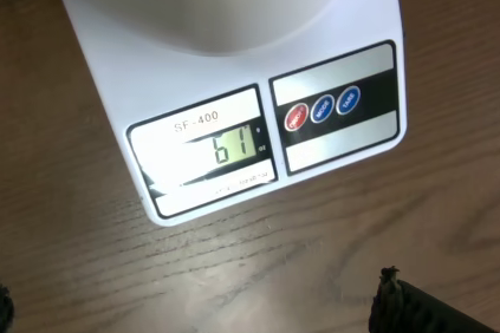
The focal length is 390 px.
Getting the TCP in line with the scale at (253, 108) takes 3 cm to the right and 1 cm up.
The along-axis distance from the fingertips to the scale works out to 11 cm.
